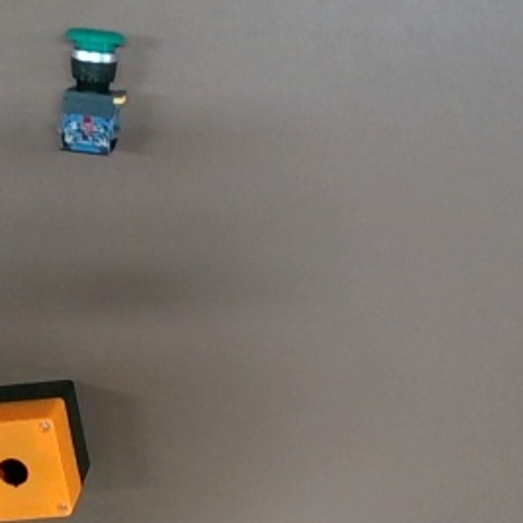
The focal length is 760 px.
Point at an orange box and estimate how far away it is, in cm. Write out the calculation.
Position in the image: (22, 449)
Edge pixels: (15, 384), (27, 517)
Span in the image = √((27 − 15)² + (517 − 384)²) = 134 px
Physical span ≈ 9.7 cm
Depth = focal length × physical span / span in the image = 760 × 9.7 / 134 = 55.0 cm
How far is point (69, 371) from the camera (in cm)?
57.5
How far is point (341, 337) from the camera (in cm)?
56.1
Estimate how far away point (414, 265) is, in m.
0.54
